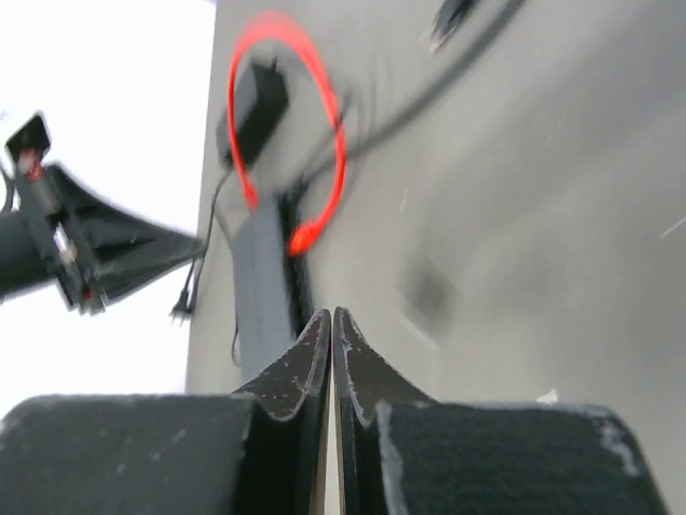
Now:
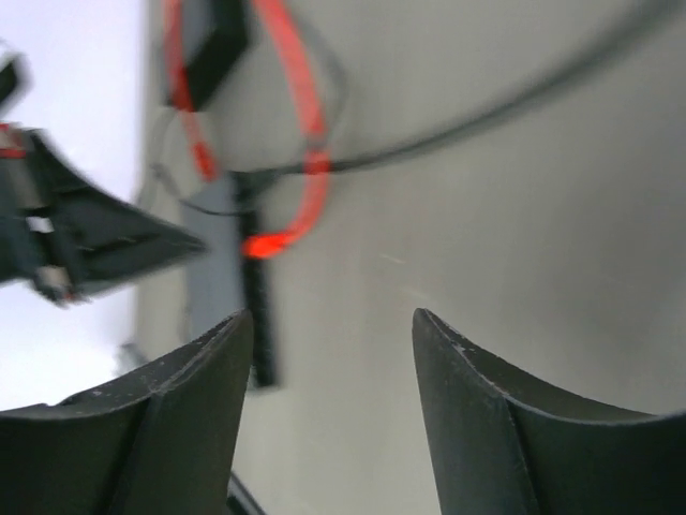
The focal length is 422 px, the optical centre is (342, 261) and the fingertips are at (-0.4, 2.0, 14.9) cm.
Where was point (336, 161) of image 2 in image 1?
[352, 150]
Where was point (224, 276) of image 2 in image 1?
[271, 277]
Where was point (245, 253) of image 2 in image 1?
[287, 251]
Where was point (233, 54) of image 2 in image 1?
[274, 115]
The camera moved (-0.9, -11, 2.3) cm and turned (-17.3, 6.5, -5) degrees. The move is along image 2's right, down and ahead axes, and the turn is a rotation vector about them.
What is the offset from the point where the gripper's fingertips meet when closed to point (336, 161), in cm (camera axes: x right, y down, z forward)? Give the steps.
Same point in image 1: (352, 150)
Lens distortion: small
With the camera's turn undone = (352, 150) rotated by (17.3, -6.5, 5) degrees = (319, -4)
Parallax in y = -4 - 161 = -165 px
Pixels from centre = -4 - 261 = -265 px
Depth = (focal length * move down - pixels from centre * move ahead) / parallax = (422 * (-11) - (-265) * 2.3) / (-165) = (-4642 - (-609.5)) / (-165) = -4032.5 / (-165) = 24.4 cm
Right of the camera = (x - centre x) * depth / focal length = (336 - 342) * 24.4 / 422 = -0.3 cm
Down from the camera = (y - centre y) * depth / focal length = (161 - 261) * 24.4 / 422 = -5.8 cm
From the fingertips = (right, down, depth) - fingertips = (-0.3, -5.8, 24.4) - (-0.4, 2.0, 14.9) = (0.1, -7.8, 9.5) cm
If I closed now, would that point be between the fingertips? no
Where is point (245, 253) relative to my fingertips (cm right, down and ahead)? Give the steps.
Same point in image 1: (287, 251)
Lens distortion: small
With the camera's turn undone = (287, 251) rotated by (17.3, -6.5, 5) degrees = (239, 109)
Parallax in y = 109 - 253 = -144 px
Pixels from centre = 109 - 261 = -152 px
Depth = (focal length * move down - pixels from centre * move ahead) / parallax = (422 * (-11) - (-152) * 2.3) / (-144) = (-4642 - (-349.6)) / (-144) = -4292.4 / (-144) = 29.8 cm
Right of the camera = (x - centre x) * depth / focal length = (245 - 342) * 29.8 / 422 = -6.8 cm
Down from the camera = (y - centre y) * depth / focal length = (253 - 261) * 29.8 / 422 = -0.6 cm
From the fingertips = (right, down, depth) - fingertips = (-6.8, -0.6, 29.8) - (-0.4, 2.0, 14.9) = (-6.4, -2.6, 14.9) cm
If I closed now, would that point be between the fingertips? no
